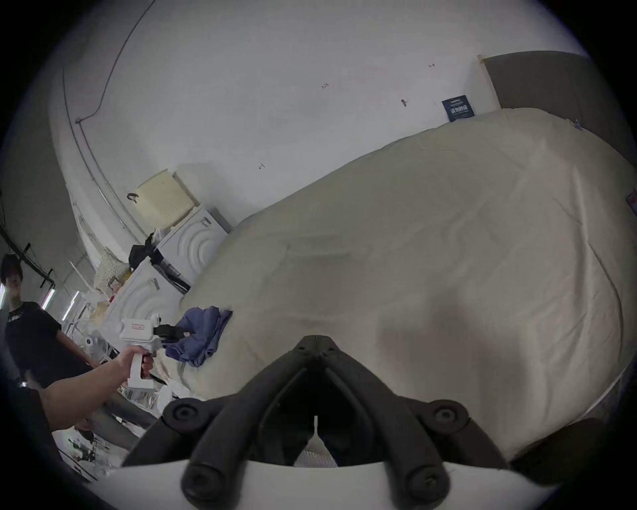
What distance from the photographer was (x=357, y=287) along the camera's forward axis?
29.1 cm

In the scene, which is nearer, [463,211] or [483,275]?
[483,275]

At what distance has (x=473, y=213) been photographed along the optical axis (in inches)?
9.70

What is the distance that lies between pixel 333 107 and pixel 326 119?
0.085 meters

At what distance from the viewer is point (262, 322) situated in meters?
0.353

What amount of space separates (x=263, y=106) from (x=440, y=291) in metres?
1.258

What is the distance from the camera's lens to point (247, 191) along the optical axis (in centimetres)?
131.7

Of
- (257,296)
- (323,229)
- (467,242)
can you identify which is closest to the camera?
(467,242)

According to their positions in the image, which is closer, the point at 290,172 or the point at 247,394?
the point at 247,394

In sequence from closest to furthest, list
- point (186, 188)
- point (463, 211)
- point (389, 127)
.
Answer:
1. point (463, 211)
2. point (389, 127)
3. point (186, 188)

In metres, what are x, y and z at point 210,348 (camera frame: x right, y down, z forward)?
(-0.257, 0.222, 0.368)

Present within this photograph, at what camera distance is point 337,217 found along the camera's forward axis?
19.87 inches

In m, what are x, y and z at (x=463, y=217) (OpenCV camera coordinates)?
(0.248, -0.065, 0.256)

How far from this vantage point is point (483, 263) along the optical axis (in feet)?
0.615

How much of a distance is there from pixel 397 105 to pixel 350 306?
3.545 feet

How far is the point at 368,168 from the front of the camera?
717 mm

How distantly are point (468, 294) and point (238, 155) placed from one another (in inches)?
55.85

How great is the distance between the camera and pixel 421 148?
22.92 inches

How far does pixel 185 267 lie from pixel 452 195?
141.8cm

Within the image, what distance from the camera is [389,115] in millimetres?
801

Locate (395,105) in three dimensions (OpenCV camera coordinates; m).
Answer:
(0.417, -0.814, 0.755)

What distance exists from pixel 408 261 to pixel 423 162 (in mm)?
400

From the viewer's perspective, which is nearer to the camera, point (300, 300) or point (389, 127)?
point (300, 300)
